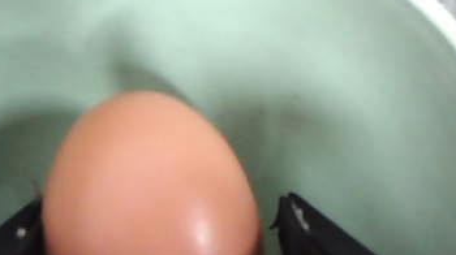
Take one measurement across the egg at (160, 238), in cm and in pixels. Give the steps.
Real span ≈ 4.0 cm
Endpoints: (46, 245), (261, 232)
Apparent span = √((261 - 46)² + (245 - 232)²) = 215 px
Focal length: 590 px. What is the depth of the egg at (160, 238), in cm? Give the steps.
Depth = focal length × real span / apparent span = 590 × 4.0 / 215 = 11.0 cm
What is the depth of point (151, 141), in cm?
11.2
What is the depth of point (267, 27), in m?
0.124
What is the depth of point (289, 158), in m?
0.137
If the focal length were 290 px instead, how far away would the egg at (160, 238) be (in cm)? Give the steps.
Depth = focal length × real span / apparent span = 290 × 4.0 / 215 = 5.4 cm
